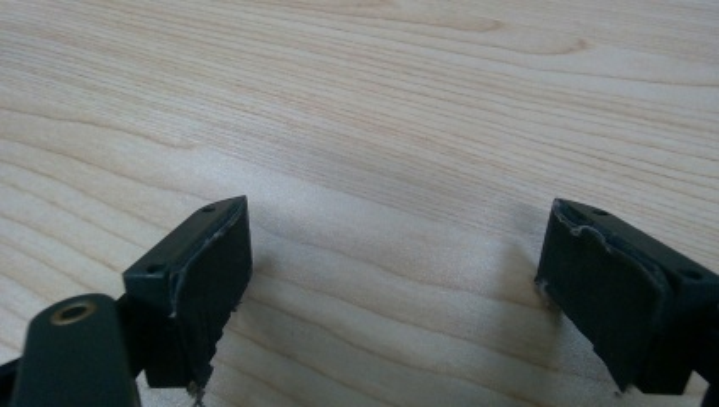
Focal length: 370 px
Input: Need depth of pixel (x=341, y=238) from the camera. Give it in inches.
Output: 4.9 inches
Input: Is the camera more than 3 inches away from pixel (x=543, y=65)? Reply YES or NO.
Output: YES
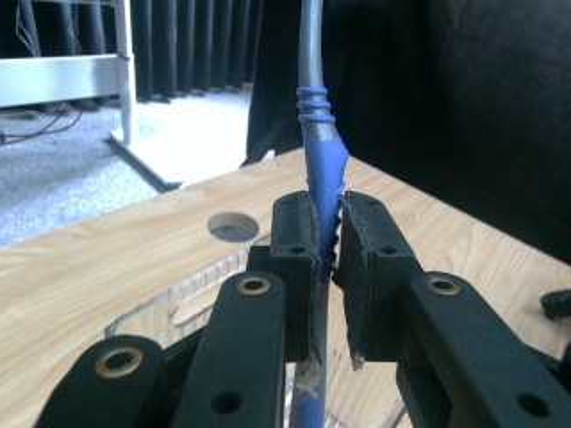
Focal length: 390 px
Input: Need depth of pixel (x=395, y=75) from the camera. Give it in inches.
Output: 50.5 inches
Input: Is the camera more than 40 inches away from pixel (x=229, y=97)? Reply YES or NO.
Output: YES
